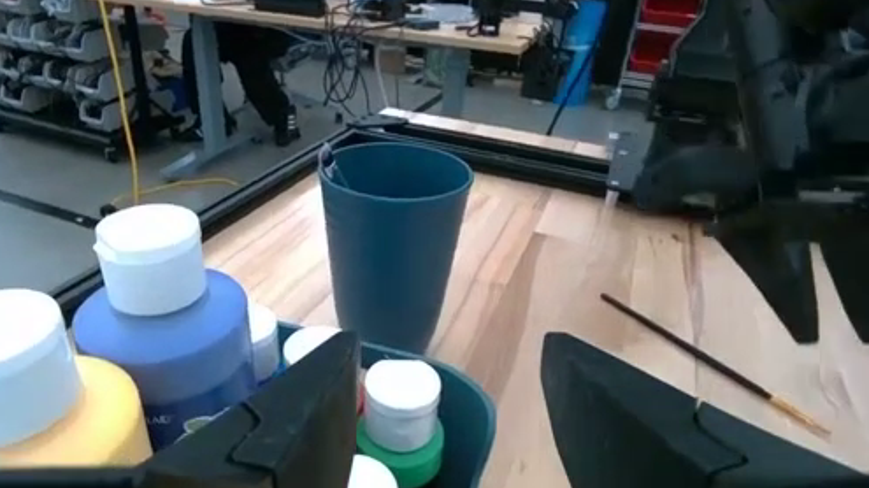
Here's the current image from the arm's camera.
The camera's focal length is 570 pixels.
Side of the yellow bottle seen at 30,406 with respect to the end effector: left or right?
Looks like left.
